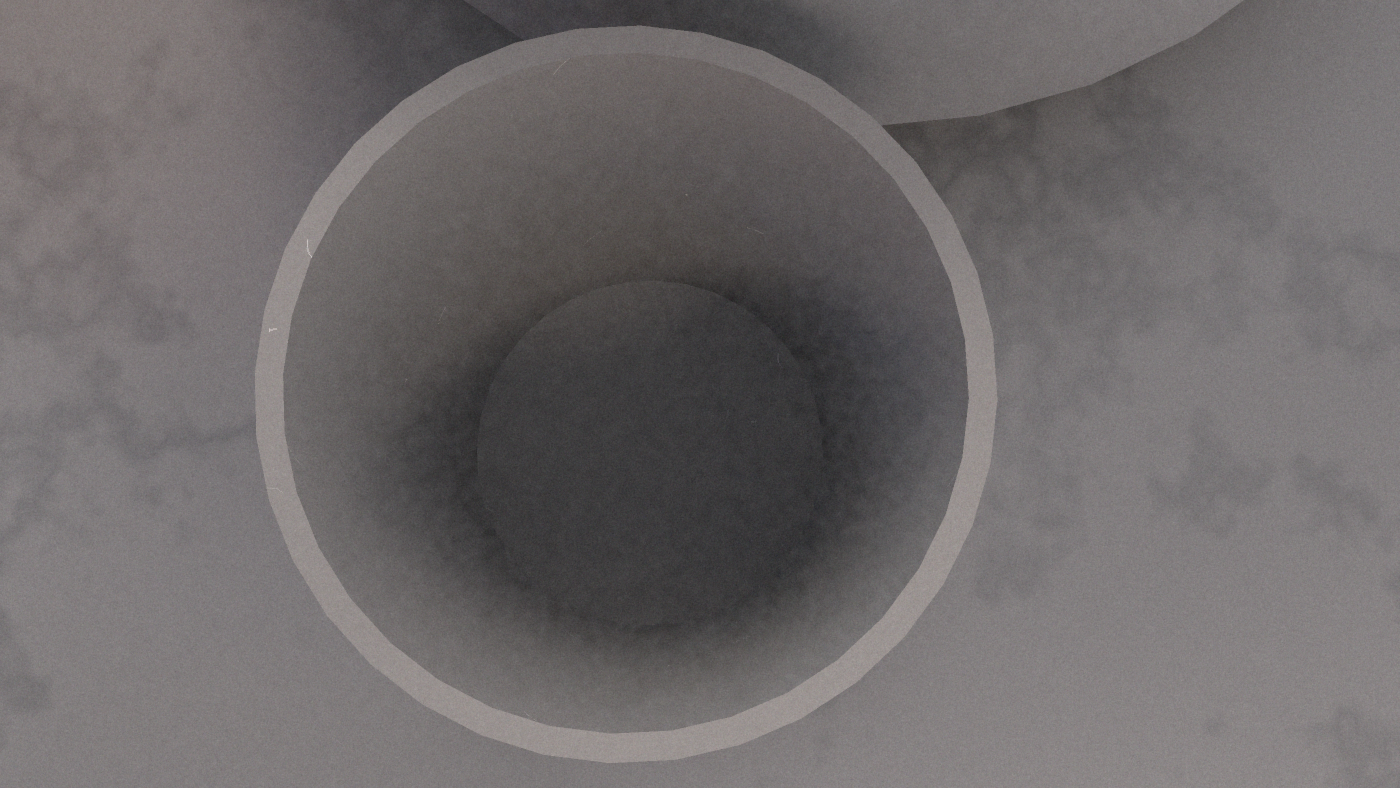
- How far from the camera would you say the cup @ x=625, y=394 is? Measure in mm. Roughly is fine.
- Around 286 millimeters
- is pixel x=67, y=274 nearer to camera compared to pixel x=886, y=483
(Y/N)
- N
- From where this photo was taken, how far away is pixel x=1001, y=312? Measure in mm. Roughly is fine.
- Around 291 millimeters
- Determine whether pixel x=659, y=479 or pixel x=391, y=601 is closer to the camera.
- Pixel x=391, y=601
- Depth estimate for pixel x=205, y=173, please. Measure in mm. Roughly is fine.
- Around 295 millimeters
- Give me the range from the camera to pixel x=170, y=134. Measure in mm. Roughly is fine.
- Around 296 millimeters
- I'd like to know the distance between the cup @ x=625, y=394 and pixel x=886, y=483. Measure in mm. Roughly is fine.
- Around 55 millimeters
